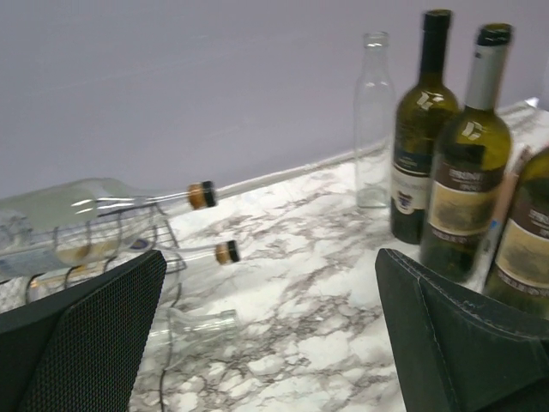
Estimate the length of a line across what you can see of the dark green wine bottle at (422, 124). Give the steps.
True size ≈ 26.0 cm
Endpoints: (392, 232), (447, 39)
Apparent size = √((447 - 392)² + (232 - 39)²) = 201 px
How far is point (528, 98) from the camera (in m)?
0.837
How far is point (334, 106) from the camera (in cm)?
68.7
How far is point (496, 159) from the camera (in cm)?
35.6
